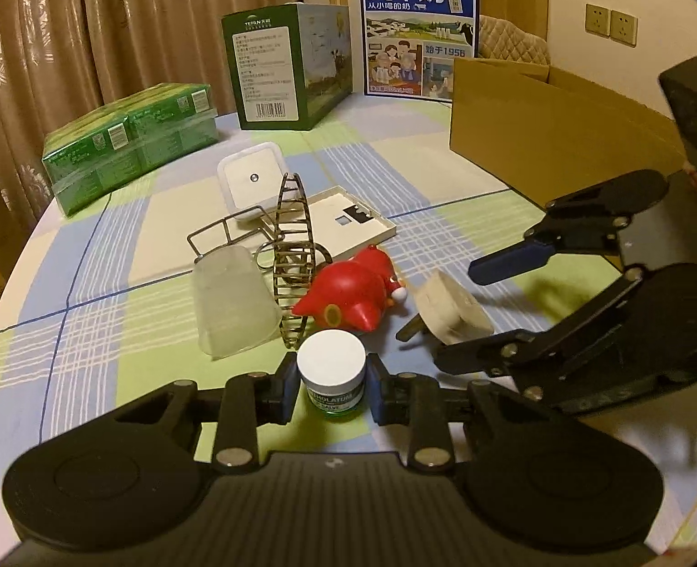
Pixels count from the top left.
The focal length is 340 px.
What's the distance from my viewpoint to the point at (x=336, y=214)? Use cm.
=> Approx. 30.7 centimetres
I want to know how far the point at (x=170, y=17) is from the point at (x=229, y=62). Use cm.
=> Approx. 100.0 centimetres
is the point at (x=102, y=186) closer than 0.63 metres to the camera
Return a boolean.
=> True
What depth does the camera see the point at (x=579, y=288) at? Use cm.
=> Approx. 23.2 centimetres
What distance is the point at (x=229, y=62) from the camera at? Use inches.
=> Approx. 16.2 inches
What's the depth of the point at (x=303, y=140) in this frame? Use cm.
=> Approx. 44.8 centimetres
